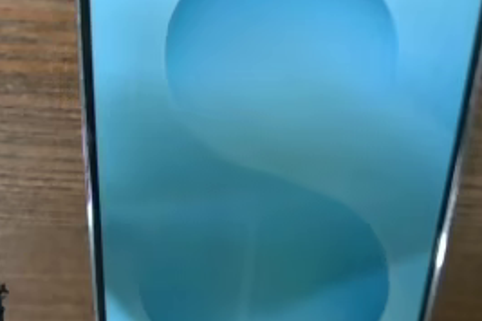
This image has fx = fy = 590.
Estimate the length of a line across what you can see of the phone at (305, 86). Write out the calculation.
True size ≈ 7.1 cm
Endpoints: (83, 86), (473, 86)
Apparent size = 473 - 83 = 390 px
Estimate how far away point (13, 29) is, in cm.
10.7
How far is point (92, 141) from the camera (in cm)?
10.8
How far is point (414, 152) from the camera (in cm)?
11.0
